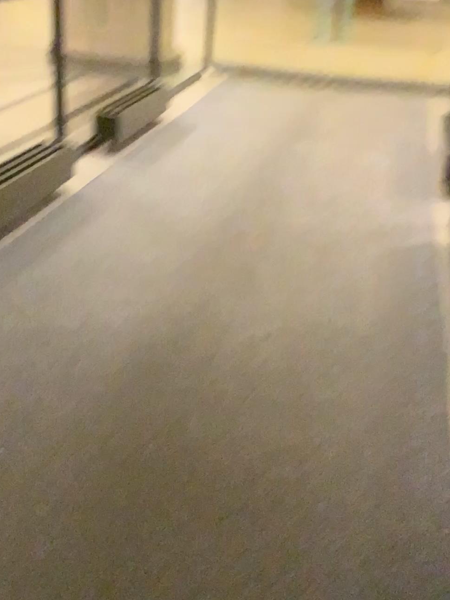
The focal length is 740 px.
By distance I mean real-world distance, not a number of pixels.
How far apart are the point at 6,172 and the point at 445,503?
2.76 metres

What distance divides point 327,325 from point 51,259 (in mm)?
1374

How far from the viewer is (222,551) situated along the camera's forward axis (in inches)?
80.6

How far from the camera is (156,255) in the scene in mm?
3721

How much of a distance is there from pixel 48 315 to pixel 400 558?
1.72m

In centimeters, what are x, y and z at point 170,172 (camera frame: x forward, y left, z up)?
(490, 37, 86)

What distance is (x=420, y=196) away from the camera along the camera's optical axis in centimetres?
479

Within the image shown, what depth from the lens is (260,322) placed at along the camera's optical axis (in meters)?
3.19

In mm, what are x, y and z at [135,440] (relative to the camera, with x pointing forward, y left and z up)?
(2430, 291, -454)

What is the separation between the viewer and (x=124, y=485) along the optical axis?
2.24 metres

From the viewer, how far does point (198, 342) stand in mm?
2999

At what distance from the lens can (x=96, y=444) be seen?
2.40m

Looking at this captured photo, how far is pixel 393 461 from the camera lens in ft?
7.96

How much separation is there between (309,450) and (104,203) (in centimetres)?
238

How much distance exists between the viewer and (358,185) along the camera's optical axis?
490cm

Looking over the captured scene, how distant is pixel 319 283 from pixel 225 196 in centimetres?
123

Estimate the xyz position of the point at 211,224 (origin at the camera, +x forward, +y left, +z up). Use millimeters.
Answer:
(4144, 73, 426)
